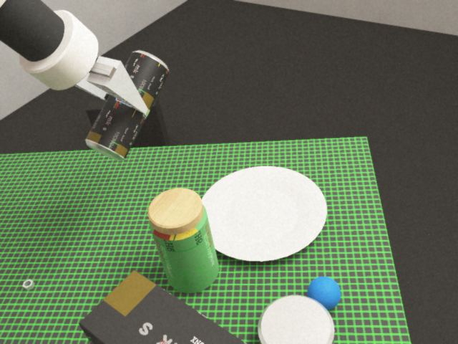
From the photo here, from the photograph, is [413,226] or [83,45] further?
[413,226]

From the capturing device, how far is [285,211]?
0.710 metres

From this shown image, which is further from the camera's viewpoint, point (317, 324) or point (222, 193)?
point (222, 193)

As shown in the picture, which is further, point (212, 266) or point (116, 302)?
point (212, 266)

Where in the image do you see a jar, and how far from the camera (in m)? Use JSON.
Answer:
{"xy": [184, 239], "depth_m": 0.554}

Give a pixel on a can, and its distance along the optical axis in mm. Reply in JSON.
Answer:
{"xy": [122, 116], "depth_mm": 579}

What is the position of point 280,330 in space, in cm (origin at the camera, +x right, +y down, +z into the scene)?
(5.8, 17.6, 53.4)

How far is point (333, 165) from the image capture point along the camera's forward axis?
776mm

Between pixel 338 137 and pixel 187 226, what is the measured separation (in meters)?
1.855

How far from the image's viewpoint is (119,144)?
57.9 cm

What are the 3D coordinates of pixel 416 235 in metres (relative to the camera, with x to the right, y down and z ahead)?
(0.706, 0.238, 1.809)

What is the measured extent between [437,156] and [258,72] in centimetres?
116.2

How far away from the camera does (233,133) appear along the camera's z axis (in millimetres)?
2422

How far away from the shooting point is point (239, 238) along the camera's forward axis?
2.236ft

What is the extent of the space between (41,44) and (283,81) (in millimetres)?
2356

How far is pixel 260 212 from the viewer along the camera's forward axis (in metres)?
0.714

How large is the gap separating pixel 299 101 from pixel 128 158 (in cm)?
182.6

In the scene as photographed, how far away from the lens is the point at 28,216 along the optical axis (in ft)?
2.551

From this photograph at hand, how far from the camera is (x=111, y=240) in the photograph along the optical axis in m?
0.715
